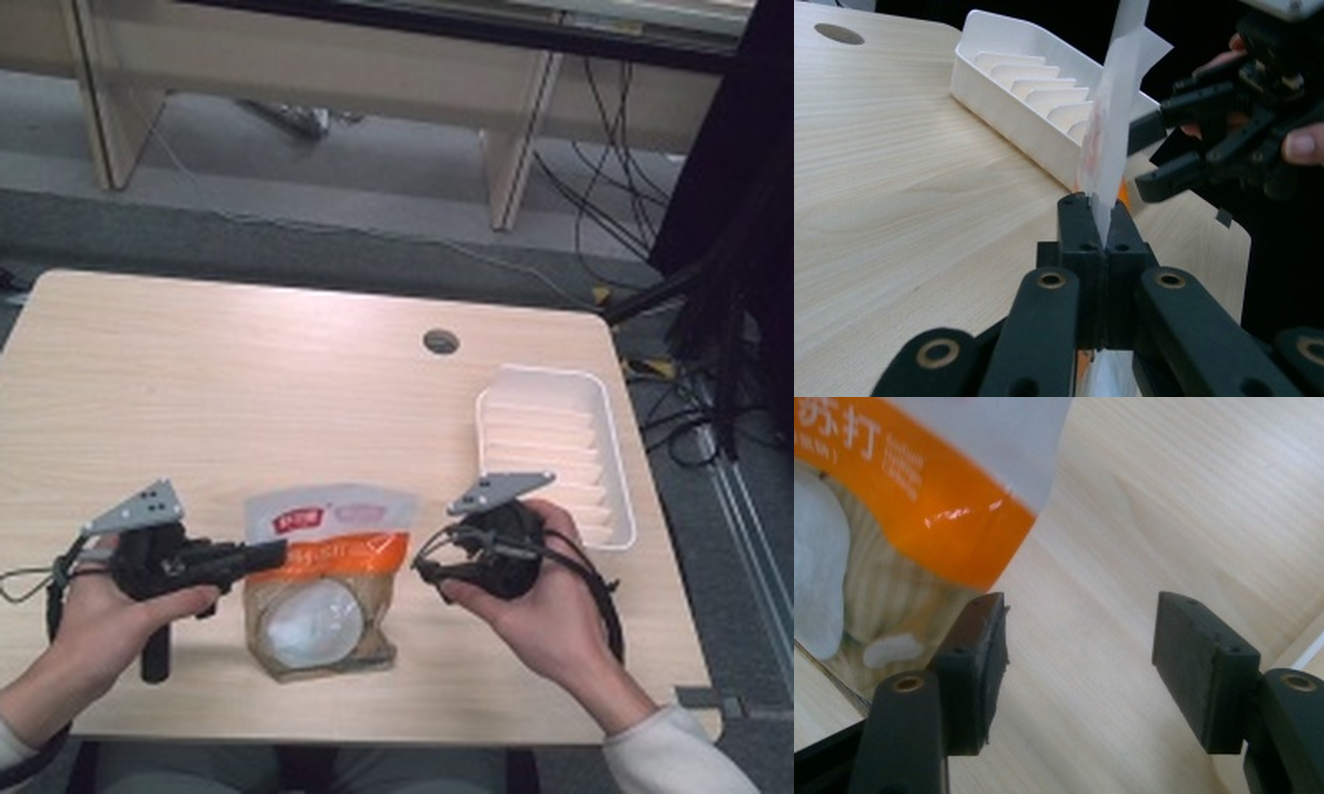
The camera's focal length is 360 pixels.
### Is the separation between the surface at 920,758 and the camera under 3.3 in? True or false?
True.

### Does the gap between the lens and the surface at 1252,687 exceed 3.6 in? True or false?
False.

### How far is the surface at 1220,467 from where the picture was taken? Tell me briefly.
9.5 in.

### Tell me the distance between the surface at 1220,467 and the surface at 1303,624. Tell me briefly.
Straight line: 4.4 in.

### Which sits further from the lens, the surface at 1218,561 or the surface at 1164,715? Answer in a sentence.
The surface at 1218,561 is farther.

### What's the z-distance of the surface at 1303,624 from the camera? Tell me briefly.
About 7.8 in.

